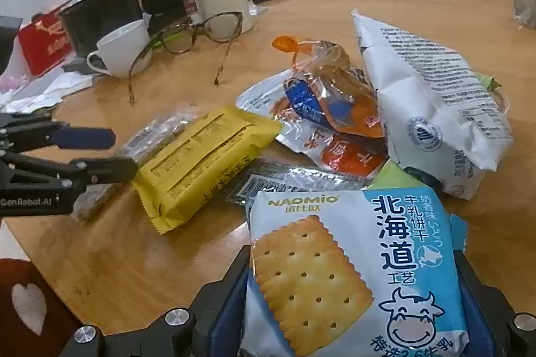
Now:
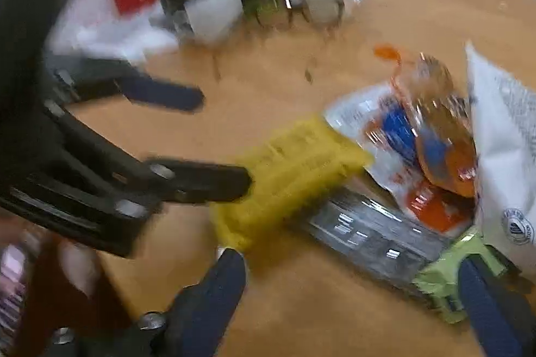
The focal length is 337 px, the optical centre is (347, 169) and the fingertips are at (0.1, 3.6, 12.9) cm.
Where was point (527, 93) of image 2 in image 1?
[414, 38]
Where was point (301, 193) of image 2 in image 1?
[220, 169]
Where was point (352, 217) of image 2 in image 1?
[273, 181]
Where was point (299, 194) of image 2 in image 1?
[218, 170]
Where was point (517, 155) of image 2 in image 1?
[410, 79]
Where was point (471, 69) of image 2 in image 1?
[357, 27]
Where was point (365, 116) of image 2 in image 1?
[272, 99]
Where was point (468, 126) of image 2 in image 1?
[368, 84]
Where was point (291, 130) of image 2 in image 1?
[203, 118]
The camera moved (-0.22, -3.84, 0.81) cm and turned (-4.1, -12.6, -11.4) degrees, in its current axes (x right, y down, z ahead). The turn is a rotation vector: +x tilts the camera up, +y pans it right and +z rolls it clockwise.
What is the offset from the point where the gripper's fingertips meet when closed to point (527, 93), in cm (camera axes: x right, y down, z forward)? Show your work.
In image 1: (414, 38)
Lens distortion: large, but it has little effect on this depth
Corrected for the turn = (414, 38) rotated by (4.1, 12.6, 11.4) degrees = (530, 23)
Parallax in y = 23 − 93 = -70 px
Pixels from centre = 23 − 169 = -146 px
Depth = (focal length × move down − pixels from centre × move ahead) ÷ parallax = (337 × (-3.84) − (-146) × 0.81) ÷ (-70) = (-1294.08 − (-118.26)) ÷ (-70) = -1175.82 ÷ (-70) = 16.8 cm
Right of the camera ≈ 10.3 cm
Down from the camera ≈ -4.3 cm
Offset = (right, down, depth) − fingertips = (10.3, -4.3, 16.8) − (0.1, 3.6, 12.9) = (10.2, -7.9, 3.9) cm
If I closed now, would that point be between the fingertips? no
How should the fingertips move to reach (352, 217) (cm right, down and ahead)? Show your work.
In image 1: (273, 181)
Lens distortion: small
Corrected for the turn = (273, 181) rotated by (4.1, 12.6, 11.4) degrees = (349, 150)
Parallax in y = 150 − 217 = -67 px
Pixels from centre = 150 − 169 = -19 px
Depth = (focal length × move down − pixels from centre × move ahead) ÷ parallax = (337 × (-3.84) − (-19) × 0.81) ÷ (-67) = (-1294.08 − (-15.39)) ÷ (-67) = -1278.69 ÷ (-67) = 19.1 cm
Right of the camera = (x − centre x) × depth ÷ focal length = (352 − 347) × 19.1 ÷ 337 = 0.3 cm
Down from the camera = (y − centre y) × depth ÷ focal length = (217 − 169) × 19.1 ÷ 337 = 2.7 cm
Offset = (right, down, depth) − fingertips = (0.3, 2.7, 19.1) − (0.1, 3.6, 12.9) = (0.2, -0.9, 6.2) cm
If I closed now, would that point be between the fingertips? no
